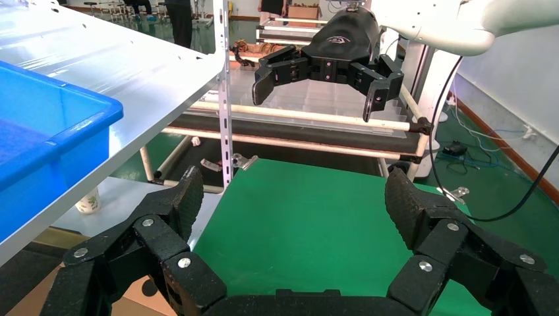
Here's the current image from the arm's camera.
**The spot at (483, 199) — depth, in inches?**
Roughly 92.2in from the viewpoint.

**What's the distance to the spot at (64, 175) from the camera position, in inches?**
10.1in.

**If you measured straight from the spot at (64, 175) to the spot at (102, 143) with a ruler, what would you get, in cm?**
About 5.3cm.

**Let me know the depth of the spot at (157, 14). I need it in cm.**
Around 519.6cm.

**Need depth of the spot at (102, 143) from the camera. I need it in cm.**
Its depth is about 29.9cm.

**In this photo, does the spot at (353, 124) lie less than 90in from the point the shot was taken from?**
Yes.

